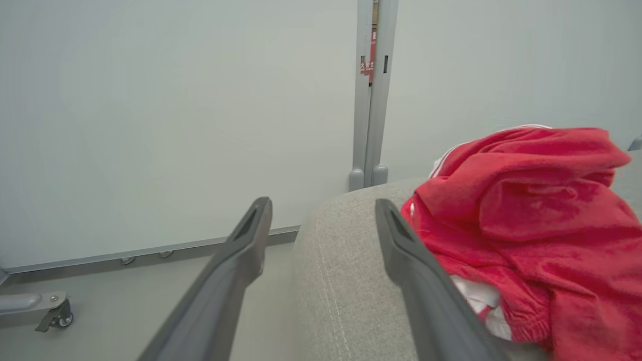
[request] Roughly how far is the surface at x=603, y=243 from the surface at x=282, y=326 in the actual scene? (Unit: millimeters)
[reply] Around 554 millimeters.
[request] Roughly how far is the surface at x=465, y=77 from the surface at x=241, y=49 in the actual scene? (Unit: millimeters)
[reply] Around 504 millimeters.
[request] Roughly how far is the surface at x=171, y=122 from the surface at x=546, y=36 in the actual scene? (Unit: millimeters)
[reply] Around 864 millimeters.
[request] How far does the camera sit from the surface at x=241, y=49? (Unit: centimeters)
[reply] Around 49.1 centimeters.
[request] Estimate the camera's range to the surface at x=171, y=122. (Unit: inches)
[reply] Around 20.7 inches.
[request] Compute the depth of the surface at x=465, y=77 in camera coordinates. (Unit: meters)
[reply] Around 0.613 meters.
